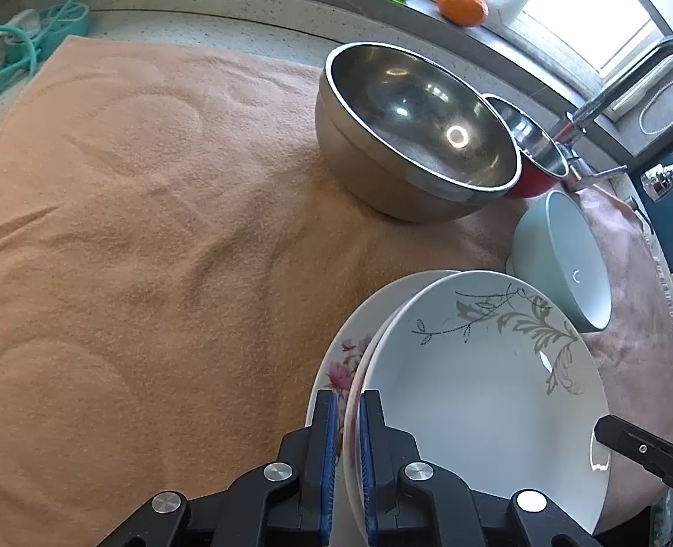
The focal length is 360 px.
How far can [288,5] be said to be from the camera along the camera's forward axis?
1.216 feet

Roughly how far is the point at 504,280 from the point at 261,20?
1.431 feet

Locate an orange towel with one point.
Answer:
[119, 244]

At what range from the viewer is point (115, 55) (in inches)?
9.34

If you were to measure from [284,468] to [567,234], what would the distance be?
11.20 inches

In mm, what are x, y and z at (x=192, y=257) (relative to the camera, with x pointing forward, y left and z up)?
(183, 77, 10)

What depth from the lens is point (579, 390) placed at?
0.619ft

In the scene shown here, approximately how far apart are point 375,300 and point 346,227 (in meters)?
0.065

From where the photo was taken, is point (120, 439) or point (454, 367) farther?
point (454, 367)

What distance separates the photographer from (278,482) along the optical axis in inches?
2.71

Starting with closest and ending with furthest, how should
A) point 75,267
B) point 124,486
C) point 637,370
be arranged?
point 124,486, point 75,267, point 637,370

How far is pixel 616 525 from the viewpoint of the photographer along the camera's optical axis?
8.03 inches

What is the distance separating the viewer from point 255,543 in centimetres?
5.1

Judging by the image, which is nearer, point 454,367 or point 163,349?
point 163,349

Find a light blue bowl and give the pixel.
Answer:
(562, 263)

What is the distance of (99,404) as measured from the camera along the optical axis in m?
0.136

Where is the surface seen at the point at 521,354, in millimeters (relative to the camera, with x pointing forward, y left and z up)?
(201, -115, -49)

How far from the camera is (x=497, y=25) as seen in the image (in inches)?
18.80

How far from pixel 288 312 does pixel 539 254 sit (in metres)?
0.161

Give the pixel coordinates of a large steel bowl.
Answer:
(415,127)
